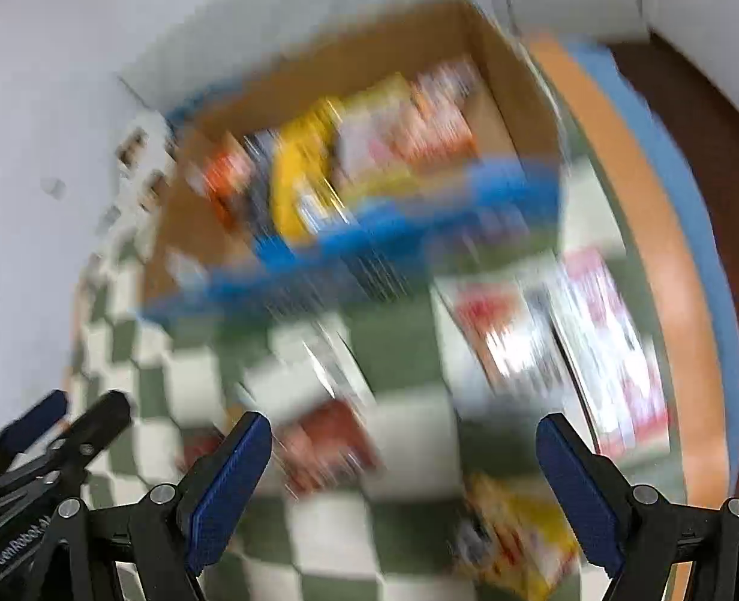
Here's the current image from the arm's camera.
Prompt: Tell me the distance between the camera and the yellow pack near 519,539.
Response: ~19.8 cm

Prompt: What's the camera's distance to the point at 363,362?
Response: ~28.6 cm

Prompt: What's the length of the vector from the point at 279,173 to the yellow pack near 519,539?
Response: ~38.2 cm

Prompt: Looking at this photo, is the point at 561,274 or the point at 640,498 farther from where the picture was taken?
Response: the point at 561,274

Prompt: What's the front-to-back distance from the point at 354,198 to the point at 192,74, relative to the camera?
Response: ~104.5 cm

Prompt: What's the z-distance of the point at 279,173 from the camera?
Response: ~35.2 cm

